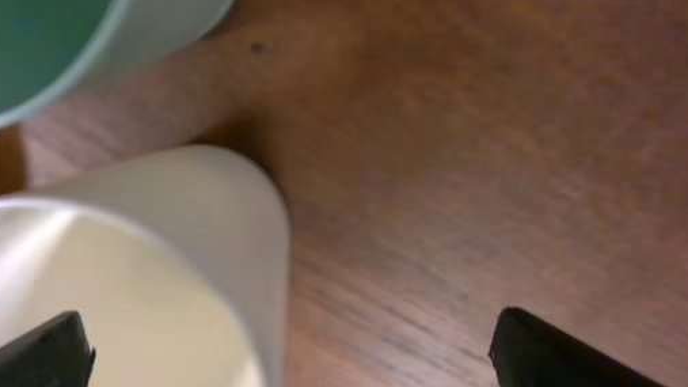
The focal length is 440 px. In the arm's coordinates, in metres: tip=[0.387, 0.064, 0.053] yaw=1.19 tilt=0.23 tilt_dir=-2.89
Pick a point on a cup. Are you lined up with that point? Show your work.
Cup: at (3, 269)
Spot straight below the gripper: (317, 227)
Error right in the image ~ -0.069 m
Error up in the image ~ 0.009 m (as if seen from straight overhead; perspective puts the point's pixel below the landing spot)
Image right, in the arm's axes = (cos(yaw), sin(yaw)) = (cos(1.19), sin(1.19)) = (0.372, 0.928)
Image up, in the arm's axes = (-sin(yaw), cos(yaw)) = (-0.928, 0.372)
Move = error right * image right + error up * image up = -0.069 * (0.372, 0.928) + 0.009 * (-0.928, 0.372) = (-0.034, -0.061) m
Target = tip + move = (0.387, 0.064) + (-0.034, -0.061) = (0.353, 0.003) m
Distance to move = sqrt((-0.034)**2 + (-0.061)**2) = 0.070 m
Lined up (within 0.02 m)? 0.070 >= 0.02, so no
